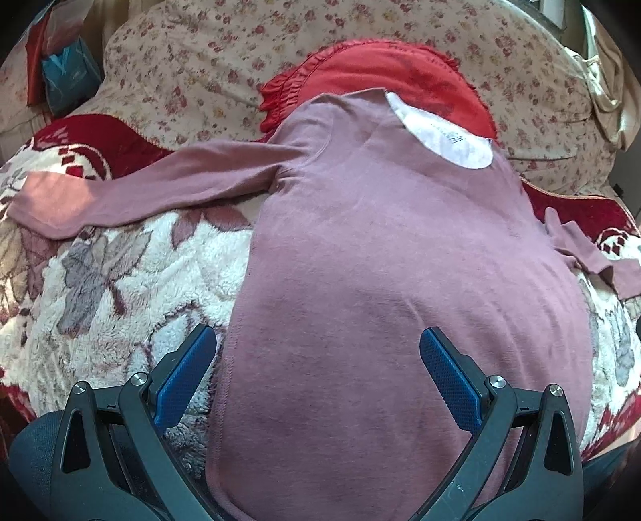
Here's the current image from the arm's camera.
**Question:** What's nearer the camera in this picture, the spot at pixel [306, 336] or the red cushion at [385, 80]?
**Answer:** The spot at pixel [306, 336].

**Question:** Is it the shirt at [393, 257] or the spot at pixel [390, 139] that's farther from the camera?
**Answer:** The spot at pixel [390, 139].

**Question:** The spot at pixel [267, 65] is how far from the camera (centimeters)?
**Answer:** About 36 cm.

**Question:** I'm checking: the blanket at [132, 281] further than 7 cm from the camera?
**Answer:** Yes.

